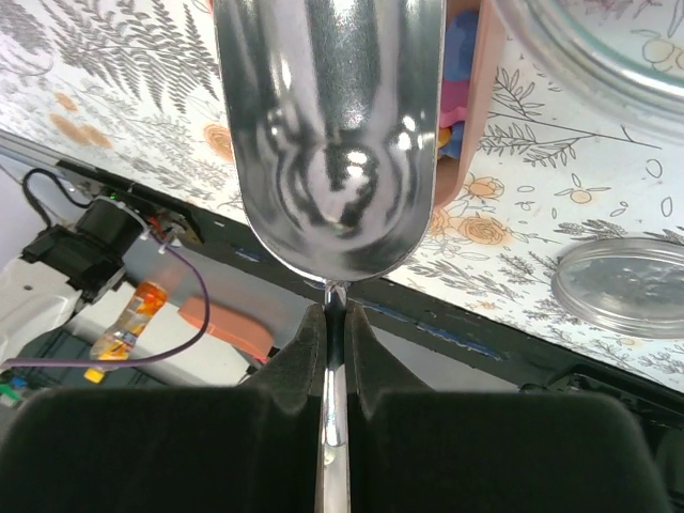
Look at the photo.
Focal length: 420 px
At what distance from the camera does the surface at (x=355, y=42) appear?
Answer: 10.3 cm
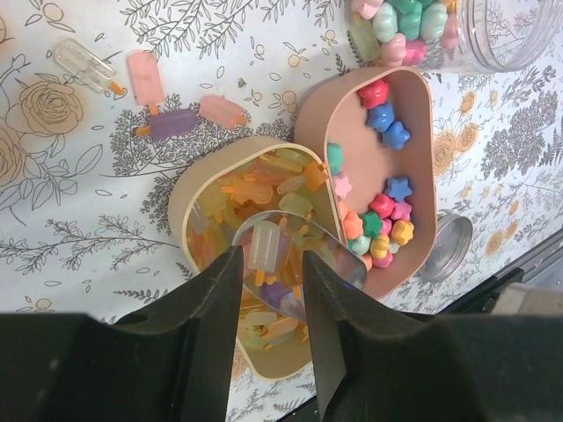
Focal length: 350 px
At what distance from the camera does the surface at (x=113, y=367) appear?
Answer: 3.8 cm
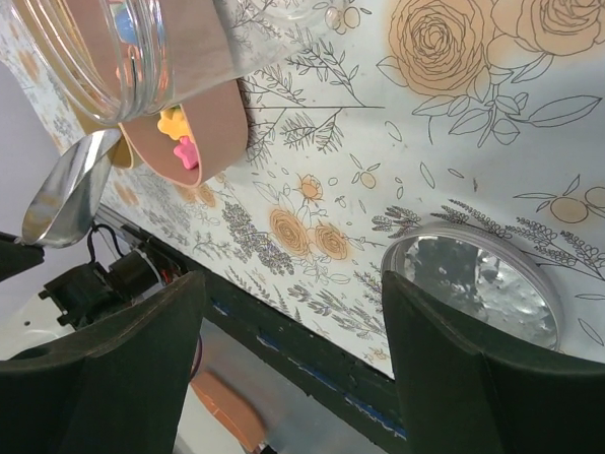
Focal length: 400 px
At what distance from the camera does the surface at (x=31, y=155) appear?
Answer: 71.0 cm
